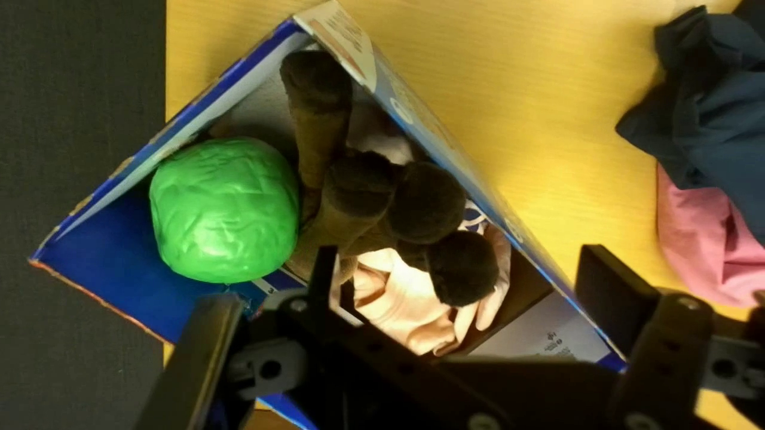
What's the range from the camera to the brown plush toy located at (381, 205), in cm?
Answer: 18.4
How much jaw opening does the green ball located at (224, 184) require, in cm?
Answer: 6.8
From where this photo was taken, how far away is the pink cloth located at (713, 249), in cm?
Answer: 40.5
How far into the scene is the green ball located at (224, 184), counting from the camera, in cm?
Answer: 20.2
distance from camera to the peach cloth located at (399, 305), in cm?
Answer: 32.0
